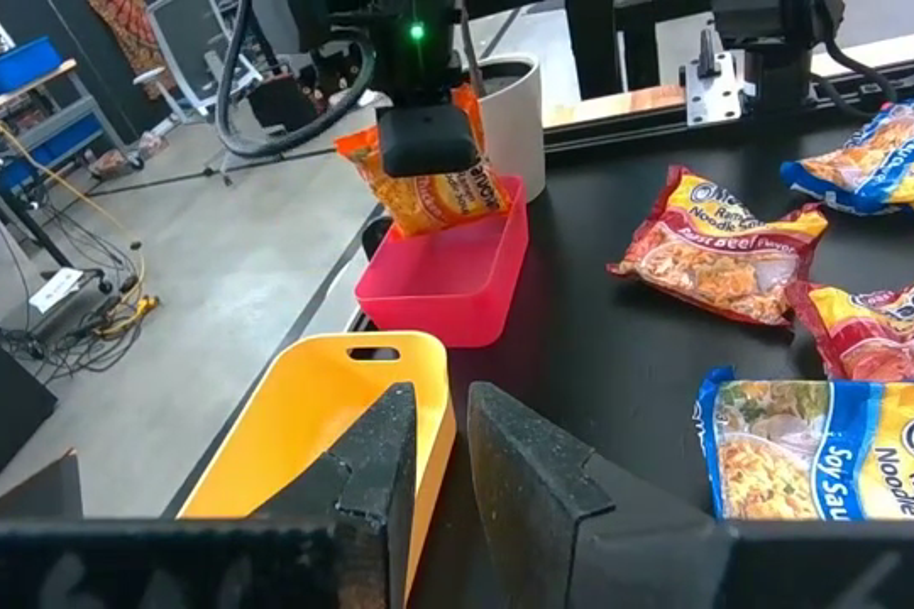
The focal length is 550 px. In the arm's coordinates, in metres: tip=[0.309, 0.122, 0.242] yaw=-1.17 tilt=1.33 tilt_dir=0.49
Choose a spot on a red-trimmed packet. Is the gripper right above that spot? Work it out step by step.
Red-trimmed packet: at (867, 327)
Where the gripper would land: below the picture
Offset right in the picture: about 0.209 m
Offset up in the picture: about 0.174 m
Picture right, in the arm's axes = (cos(yaw), sin(yaw)) = (cos(-1.17), sin(-1.17)) = (0.390, -0.921)
Picture up, in the arm's axes = (-sin(yaw), cos(yaw)) = (0.921, 0.390)
Move = offset right * picture right + offset up * picture up = 0.209 * (0.390, -0.921) + 0.174 * (0.921, 0.390) = (0.242, -0.125) m
New position = tip + move = (0.309, 0.122) + (0.242, -0.125) = (0.551, -0.003) m
Distance to move = sqrt(0.242^2 + (-0.125)^2) = 0.272 m
Lined up (within 0.02 m)? 0.272 >= 0.02, so no
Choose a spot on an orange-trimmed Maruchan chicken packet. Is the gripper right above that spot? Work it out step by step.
Orange-trimmed Maruchan chicken packet: at (716, 256)
Where the gripper would land: below the picture
Offset right in the picture: about 0.170 m
Offset up in the picture: about 0.271 m
Picture right, in the arm's axes = (cos(yaw), sin(yaw)) = (cos(-1.17), sin(-1.17)) = (0.390, -0.921)
Picture up, in the arm's axes = (-sin(yaw), cos(yaw)) = (0.921, 0.390)
Move = offset right * picture right + offset up * picture up = 0.170 * (0.390, -0.921) + 0.271 * (0.921, 0.390) = (0.316, -0.051) m
New position = tip + move = (0.309, 0.122) + (0.316, -0.051) = (0.625, 0.071) m
Distance to move = sqrt(0.316^2 + (-0.051)^2) = 0.320 m
Lined up (within 0.02 m)? 0.320 >= 0.02, so no
